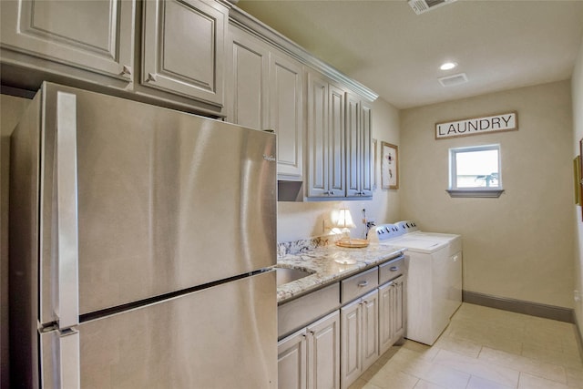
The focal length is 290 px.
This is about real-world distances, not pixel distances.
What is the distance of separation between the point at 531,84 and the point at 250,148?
365cm

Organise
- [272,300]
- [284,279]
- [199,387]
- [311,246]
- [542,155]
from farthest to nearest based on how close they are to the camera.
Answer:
[542,155]
[311,246]
[284,279]
[272,300]
[199,387]

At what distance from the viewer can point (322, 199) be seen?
2.12 meters

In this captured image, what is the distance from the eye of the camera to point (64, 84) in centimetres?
95

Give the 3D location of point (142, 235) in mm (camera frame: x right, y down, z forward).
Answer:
(-433, 119, 847)

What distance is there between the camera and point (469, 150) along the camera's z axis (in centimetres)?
374

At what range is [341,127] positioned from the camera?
237 cm

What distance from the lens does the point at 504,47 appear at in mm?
2406

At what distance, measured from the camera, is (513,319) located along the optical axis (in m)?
3.18

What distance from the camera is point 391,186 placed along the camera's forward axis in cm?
394

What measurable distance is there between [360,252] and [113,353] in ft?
6.36

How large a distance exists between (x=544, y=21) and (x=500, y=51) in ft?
1.40

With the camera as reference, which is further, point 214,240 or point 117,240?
point 214,240

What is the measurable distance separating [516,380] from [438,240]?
136cm

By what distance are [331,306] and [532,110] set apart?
3308 mm

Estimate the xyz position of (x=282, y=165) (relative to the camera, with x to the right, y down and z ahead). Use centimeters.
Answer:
(-5, -18, 180)

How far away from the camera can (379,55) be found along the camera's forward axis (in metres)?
2.54

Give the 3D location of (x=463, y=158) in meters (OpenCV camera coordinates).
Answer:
(2.24, -0.47, 3.80)

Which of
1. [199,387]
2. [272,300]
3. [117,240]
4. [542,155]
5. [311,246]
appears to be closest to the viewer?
[117,240]

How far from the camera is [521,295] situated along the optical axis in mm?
3328

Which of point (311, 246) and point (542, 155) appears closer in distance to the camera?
point (311, 246)

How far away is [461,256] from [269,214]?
3361mm

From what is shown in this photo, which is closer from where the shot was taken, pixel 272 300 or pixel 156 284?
pixel 156 284
